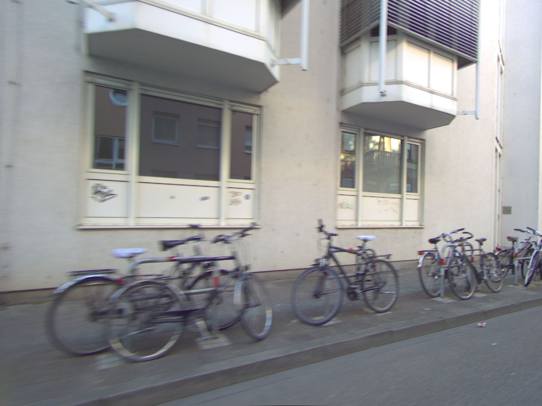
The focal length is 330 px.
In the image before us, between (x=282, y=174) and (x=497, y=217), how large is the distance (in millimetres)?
9612

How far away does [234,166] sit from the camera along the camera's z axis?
362 inches

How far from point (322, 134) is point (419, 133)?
2.97 meters

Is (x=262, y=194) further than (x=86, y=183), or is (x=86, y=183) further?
(x=262, y=194)

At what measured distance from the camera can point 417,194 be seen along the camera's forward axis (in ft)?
26.8

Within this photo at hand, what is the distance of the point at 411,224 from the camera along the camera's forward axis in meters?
7.97

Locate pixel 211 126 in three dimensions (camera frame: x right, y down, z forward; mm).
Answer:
(-994, -1242, 5717)

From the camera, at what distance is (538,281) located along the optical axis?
21.4 feet

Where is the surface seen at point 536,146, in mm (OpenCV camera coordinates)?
(9094, -1864, 10889)

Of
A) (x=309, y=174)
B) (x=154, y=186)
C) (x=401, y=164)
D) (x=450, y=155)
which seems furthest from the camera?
(x=450, y=155)

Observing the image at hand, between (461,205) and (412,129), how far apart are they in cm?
273

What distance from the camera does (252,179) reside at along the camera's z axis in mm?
6078

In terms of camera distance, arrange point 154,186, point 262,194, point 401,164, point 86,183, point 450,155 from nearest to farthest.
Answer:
point 86,183
point 154,186
point 262,194
point 401,164
point 450,155

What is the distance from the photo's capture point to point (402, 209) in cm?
792

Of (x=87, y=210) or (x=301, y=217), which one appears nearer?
(x=87, y=210)

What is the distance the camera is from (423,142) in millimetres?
8165

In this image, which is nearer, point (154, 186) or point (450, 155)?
point (154, 186)

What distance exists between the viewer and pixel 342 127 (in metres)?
7.06

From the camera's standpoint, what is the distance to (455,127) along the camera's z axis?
8780 mm

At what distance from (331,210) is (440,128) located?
411 centimetres

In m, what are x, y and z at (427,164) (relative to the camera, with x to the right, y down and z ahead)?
(3.96, -0.94, 8.20)

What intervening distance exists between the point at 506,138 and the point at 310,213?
9.39m

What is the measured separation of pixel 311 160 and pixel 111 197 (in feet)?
11.7
